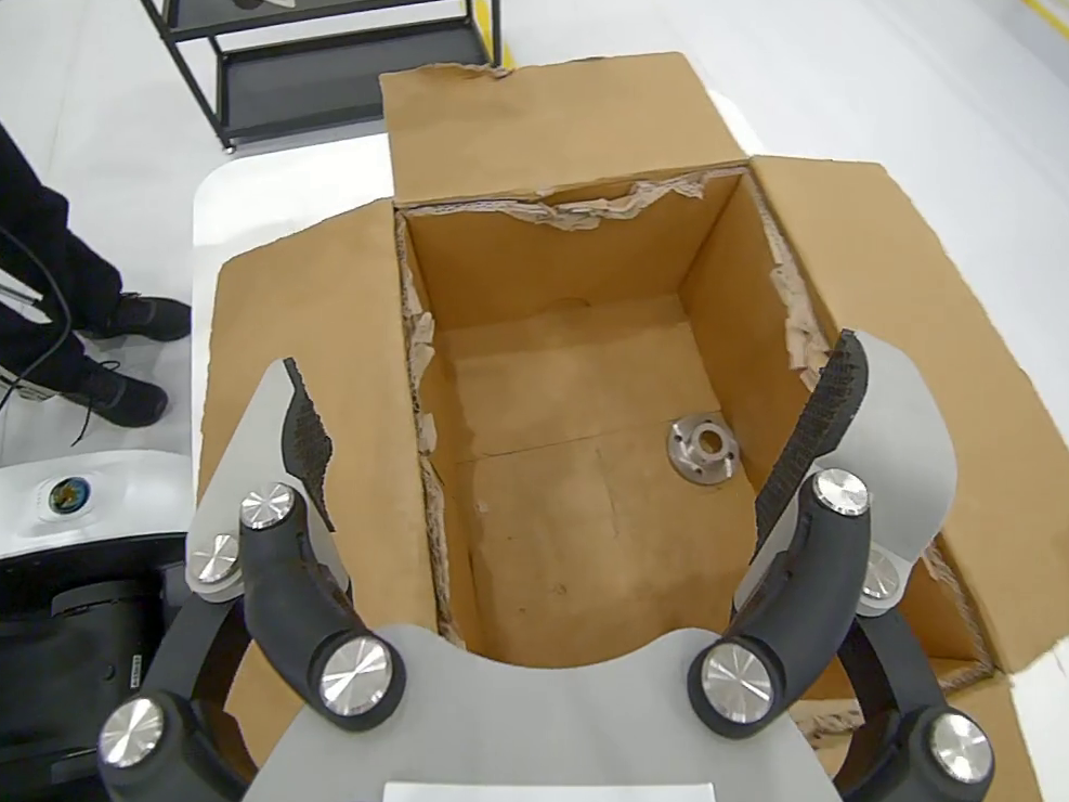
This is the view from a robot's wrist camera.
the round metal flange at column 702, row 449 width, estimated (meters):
0.057
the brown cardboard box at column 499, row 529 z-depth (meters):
0.383
